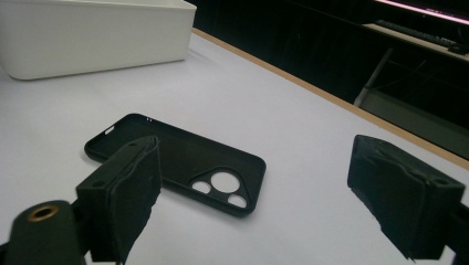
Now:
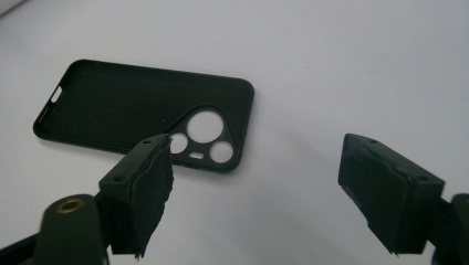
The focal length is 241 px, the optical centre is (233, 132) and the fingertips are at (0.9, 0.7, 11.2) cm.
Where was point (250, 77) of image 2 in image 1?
[263, 159]
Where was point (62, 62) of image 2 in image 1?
[123, 111]
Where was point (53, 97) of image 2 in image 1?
[107, 131]
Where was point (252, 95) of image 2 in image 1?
[265, 170]
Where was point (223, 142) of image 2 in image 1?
[239, 197]
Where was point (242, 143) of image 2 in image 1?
[256, 200]
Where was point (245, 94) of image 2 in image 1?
[259, 167]
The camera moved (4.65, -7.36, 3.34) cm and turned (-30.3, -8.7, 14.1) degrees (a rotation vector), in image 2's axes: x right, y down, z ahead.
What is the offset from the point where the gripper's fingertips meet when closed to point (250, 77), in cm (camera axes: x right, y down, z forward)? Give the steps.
Match in image 1: (263, 159)
Lens distortion: small
Without the rotation = (263, 159) rotated by (30.3, 8.7, -14.1) degrees = (296, 10)
Parallax in y = 10 − 77 = -67 px
Pixels from centre = 10 − 132 = -122 px
Depth = (focal length × move down − pixels from centre × move ahead) ÷ parallax = (241 × (-7.36) − (-122) × 3.34) ÷ (-67) = (-1773.76 − (-407.48)) ÷ (-67) = -1366.28 ÷ (-67) = 20.4 cm
Right of the camera = (x − centre x) × depth ÷ focal length = (250 − 233) × 20.4 ÷ 241 = 1.4 cm
Down from the camera = (y − centre y) × depth ÷ focal length = (77 − 132) × 20.4 ÷ 241 = -4.7 cm
From the fingertips = (right, down, depth) − fingertips = (1.4, -4.7, 20.4) − (0.9, 0.7, 11.2) = (0.5, -5.4, 9.2) cm
Between the fingers? no
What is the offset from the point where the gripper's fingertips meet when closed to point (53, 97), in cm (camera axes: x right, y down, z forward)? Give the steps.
Match in image 1: (107, 131)
Lens distortion: small
Without the rotation = (107, 131) rotated by (30.3, 8.7, -14.1) degrees = (127, 27)
Parallax in x = 127 − 53 = 74 px
Pixels from centre = 127 − 233 = -106 px
Depth = (focal length × move right − pixels from centre × move ahead) ÷ parallax = (241 × 4.65 − (-106) × 3.34) ÷ 74 = (1120.65 − (-354.04)) ÷ 74 = 1474.69 ÷ 74 = 19.9 cm
Right of the camera = (x − centre x) × depth ÷ focal length = (53 − 233) × 19.9 ÷ 241 = -14.9 cm
Down from the camera = (y − centre y) × depth ÷ focal length = (97 − 132) × 19.9 ÷ 241 = -2.9 cm
From the fingertips = (right, down, depth) − fingertips = (-14.9, -2.9, 19.9) − (0.9, 0.7, 11.2) = (-15.8, -3.6, 8.7) cm
Between the fingers? no
